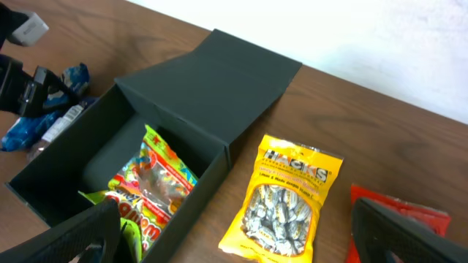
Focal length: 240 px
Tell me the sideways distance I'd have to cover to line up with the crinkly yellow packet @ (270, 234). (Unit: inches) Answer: right 1.8
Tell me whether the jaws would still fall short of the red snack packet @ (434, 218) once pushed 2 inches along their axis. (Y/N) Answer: Y
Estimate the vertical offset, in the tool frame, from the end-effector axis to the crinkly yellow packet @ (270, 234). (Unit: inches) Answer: down 6.3
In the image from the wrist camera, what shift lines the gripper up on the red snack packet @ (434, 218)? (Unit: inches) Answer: right 9.4 / down 5.5
